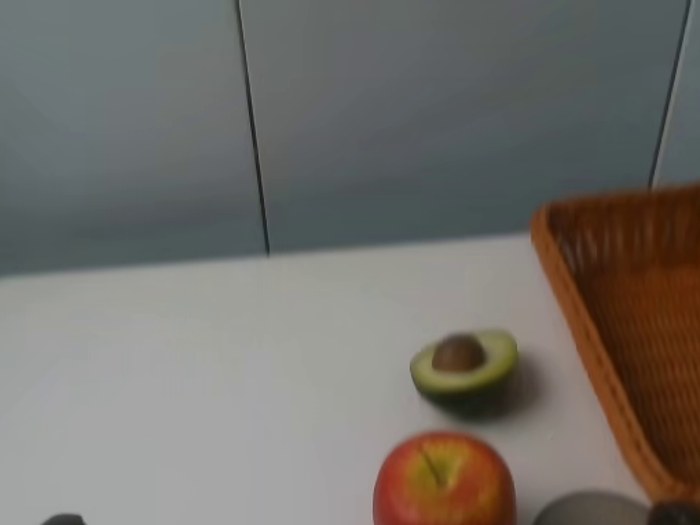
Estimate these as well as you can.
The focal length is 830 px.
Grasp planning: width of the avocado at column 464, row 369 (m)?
About 0.066 m
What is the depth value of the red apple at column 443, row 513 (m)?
About 0.429 m
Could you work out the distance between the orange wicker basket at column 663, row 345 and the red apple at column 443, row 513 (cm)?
About 24.7 cm
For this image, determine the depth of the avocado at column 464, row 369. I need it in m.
About 0.541 m
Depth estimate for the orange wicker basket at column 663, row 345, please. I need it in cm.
About 58.5 cm
